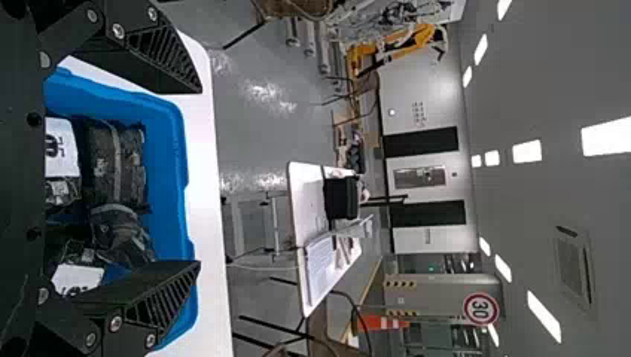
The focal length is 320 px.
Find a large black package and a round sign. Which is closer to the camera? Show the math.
Large black package: at (110, 142), depth ≈ 40.0 cm
Round sign: at (481, 304), depth ≈ 436.7 cm
Compare the depths: 40.0 < 436.7
Closer to the camera: large black package
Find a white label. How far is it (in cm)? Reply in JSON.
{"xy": [61, 153], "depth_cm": 34.1}
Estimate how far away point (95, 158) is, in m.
0.382
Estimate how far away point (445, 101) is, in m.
9.217
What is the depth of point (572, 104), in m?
3.282
